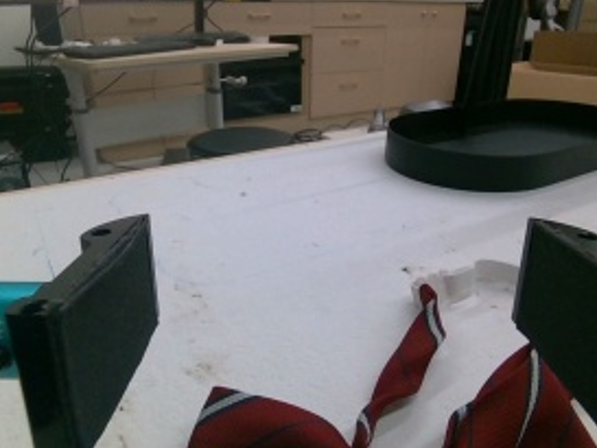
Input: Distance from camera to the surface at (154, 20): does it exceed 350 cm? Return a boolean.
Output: False
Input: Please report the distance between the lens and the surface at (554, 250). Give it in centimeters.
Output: Approximately 8.8 cm.
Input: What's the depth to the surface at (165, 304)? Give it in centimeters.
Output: Approximately 23.8 cm.
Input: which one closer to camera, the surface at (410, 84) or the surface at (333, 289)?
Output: The surface at (333, 289).
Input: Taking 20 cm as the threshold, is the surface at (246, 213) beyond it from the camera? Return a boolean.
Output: True
